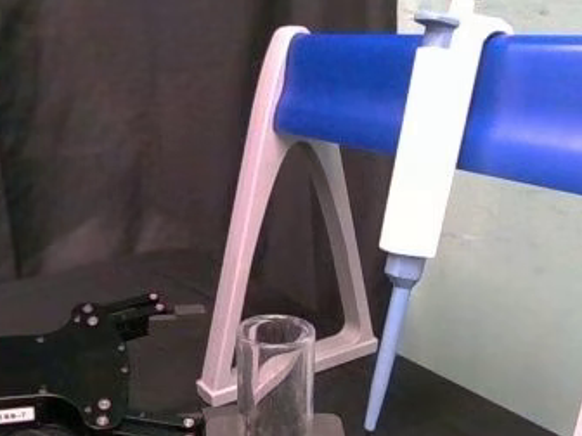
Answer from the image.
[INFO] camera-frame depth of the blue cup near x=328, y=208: not in this picture
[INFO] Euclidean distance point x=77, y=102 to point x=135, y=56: 89 mm
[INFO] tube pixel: x=274, y=428
